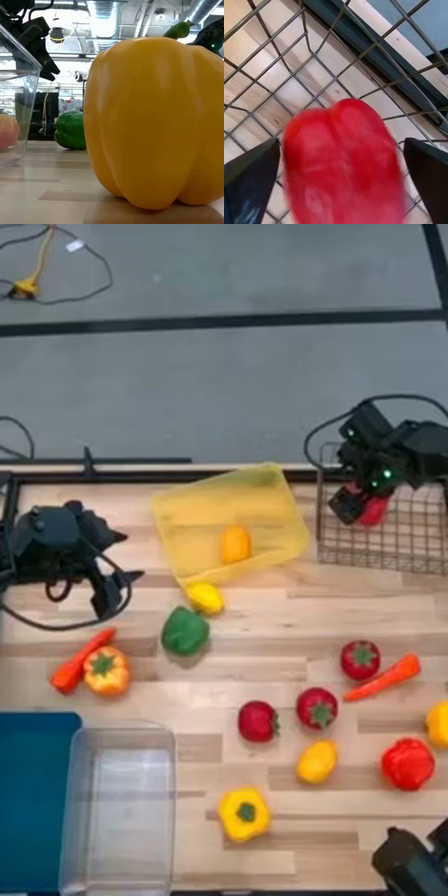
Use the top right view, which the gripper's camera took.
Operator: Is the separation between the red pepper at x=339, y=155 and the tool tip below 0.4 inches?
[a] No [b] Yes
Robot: a
